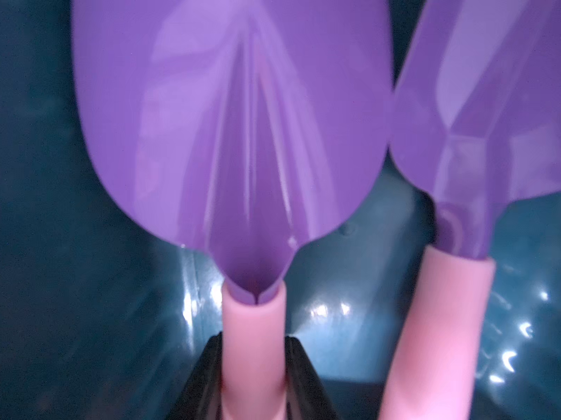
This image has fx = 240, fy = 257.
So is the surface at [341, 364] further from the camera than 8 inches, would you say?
nope
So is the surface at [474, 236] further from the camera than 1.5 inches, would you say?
yep
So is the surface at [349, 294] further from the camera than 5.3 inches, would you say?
nope
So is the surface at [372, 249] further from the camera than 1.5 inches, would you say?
yep
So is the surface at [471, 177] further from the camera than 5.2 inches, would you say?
nope
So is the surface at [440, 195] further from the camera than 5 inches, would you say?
nope
